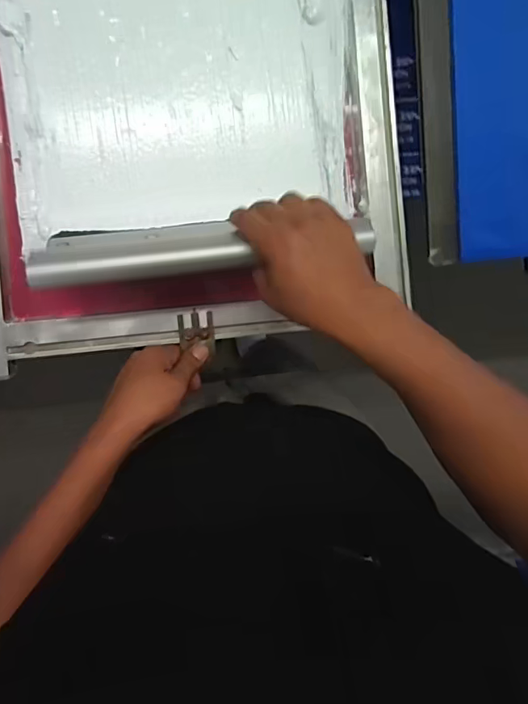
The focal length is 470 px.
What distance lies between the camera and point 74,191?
18.52 inches

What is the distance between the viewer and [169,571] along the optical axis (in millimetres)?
390

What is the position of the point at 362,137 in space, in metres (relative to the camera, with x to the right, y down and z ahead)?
(0.108, -0.242, 0.517)

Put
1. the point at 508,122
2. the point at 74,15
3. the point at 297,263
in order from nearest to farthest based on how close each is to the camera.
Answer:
the point at 297,263
the point at 74,15
the point at 508,122

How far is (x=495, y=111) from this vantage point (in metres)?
0.662

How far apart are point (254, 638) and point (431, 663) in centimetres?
13.5

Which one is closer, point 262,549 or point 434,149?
point 262,549

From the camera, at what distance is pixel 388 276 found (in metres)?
0.543

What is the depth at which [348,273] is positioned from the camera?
36.1 centimetres

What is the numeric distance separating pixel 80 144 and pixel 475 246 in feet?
1.888

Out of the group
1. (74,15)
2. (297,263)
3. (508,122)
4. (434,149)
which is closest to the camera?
(297,263)

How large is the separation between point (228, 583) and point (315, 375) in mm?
381

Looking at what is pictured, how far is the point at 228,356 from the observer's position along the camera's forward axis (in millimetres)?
782

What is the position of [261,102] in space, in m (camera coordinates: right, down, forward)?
(-0.003, -0.281, 0.496)

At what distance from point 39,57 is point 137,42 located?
0.109 meters

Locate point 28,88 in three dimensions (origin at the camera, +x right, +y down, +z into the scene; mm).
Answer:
(-255, -285, 441)

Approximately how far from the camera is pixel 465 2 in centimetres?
61.4

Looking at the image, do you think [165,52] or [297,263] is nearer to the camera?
[297,263]

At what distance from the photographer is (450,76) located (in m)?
0.549

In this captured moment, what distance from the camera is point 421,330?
1.188 feet

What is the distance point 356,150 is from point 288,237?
0.764 ft

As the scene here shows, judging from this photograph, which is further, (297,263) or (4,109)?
(4,109)

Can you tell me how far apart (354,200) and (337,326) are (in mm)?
241
